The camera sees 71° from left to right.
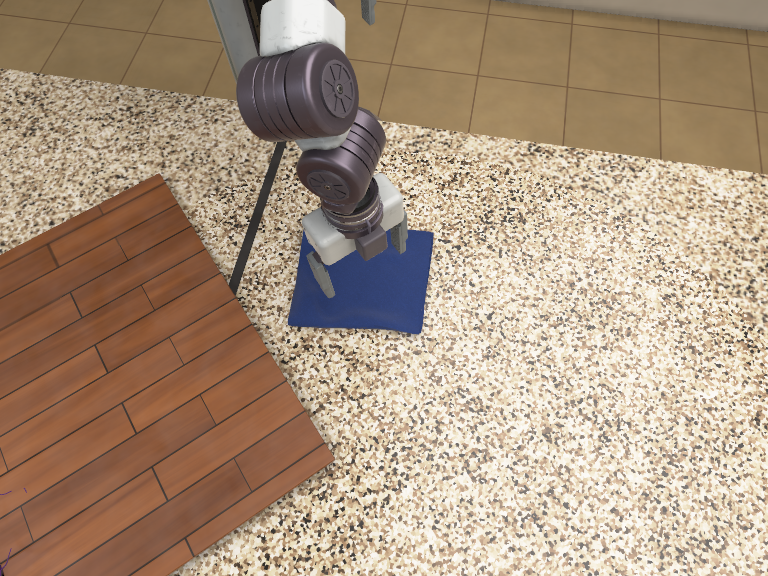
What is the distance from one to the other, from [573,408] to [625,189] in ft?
1.232

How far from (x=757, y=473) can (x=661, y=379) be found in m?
0.156

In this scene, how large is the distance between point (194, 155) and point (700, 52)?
1935mm

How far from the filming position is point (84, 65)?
201.4cm

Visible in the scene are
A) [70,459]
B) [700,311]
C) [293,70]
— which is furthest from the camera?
[700,311]

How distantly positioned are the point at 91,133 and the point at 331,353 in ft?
1.939

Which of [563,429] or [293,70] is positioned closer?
[293,70]

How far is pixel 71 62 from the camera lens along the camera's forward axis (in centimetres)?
202.2

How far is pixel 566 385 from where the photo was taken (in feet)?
2.431

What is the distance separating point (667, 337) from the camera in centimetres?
76.6

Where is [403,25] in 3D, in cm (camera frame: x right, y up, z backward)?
(7.5, 100.6, -206.6)

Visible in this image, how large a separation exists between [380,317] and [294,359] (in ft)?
0.446

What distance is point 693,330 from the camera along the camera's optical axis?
30.30 inches

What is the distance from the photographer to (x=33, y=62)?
6.647 feet

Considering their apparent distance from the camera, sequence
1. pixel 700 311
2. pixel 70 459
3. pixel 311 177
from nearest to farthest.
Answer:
1. pixel 311 177
2. pixel 70 459
3. pixel 700 311

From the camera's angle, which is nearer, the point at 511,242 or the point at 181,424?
the point at 181,424

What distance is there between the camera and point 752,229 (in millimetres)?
834

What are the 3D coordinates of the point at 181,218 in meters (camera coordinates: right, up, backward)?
(-0.319, 0.110, -0.850)

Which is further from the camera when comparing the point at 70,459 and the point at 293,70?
the point at 70,459

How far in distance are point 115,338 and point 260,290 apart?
0.698 ft

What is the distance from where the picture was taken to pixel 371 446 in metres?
0.713

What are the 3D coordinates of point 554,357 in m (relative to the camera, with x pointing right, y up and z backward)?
(0.240, -0.098, -0.757)

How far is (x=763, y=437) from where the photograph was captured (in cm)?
70.8
